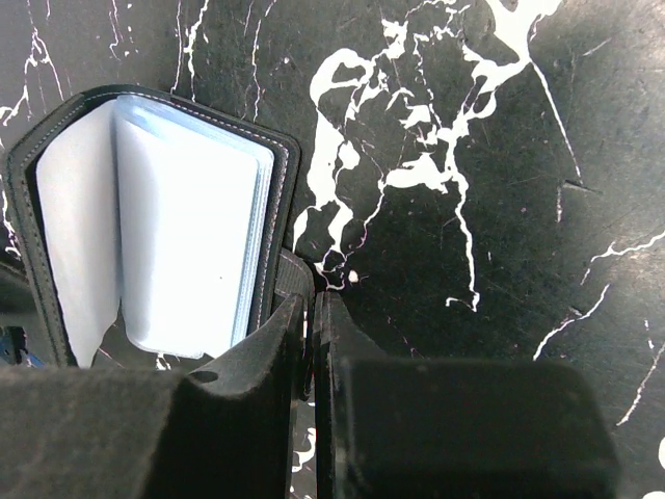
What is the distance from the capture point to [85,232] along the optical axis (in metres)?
0.153

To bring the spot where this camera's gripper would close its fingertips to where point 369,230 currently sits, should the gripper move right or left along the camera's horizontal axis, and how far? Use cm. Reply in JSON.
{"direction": "right", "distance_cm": 2.0}

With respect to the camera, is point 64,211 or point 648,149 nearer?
point 648,149

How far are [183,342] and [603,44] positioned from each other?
193 millimetres

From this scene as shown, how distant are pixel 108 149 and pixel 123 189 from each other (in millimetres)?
17

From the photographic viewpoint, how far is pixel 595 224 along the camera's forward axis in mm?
107

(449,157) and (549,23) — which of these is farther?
(449,157)

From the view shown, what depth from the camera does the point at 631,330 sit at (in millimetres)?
113

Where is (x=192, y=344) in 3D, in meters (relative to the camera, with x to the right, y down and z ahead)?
(-0.067, 0.043, 0.195)

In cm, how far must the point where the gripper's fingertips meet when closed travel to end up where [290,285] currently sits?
1.3

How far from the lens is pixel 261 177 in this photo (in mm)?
140

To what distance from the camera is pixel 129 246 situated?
18.0 cm

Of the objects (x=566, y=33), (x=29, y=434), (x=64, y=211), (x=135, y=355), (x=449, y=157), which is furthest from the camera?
(x=135, y=355)

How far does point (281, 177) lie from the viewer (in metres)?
0.140

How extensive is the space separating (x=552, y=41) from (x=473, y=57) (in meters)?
0.018

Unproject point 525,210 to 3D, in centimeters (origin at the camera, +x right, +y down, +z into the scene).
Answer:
(5.4, -1.2, 11.4)

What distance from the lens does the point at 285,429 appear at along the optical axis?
0.098m

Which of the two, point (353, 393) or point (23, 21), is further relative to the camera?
point (23, 21)

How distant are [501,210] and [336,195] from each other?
5.3 centimetres

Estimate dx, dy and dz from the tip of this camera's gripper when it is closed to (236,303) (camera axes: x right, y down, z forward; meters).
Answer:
(-0.032, 0.004, 0.021)

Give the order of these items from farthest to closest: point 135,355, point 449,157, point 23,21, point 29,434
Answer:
point 135,355
point 23,21
point 449,157
point 29,434

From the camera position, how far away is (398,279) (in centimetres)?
14.1

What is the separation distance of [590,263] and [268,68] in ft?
0.373

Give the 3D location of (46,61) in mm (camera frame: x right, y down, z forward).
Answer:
(-128, -86, 181)

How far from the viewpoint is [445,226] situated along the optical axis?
0.414 feet

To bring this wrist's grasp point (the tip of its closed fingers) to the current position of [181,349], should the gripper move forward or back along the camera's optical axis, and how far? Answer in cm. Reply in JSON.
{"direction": "forward", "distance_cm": 5.1}

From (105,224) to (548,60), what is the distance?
0.538 ft
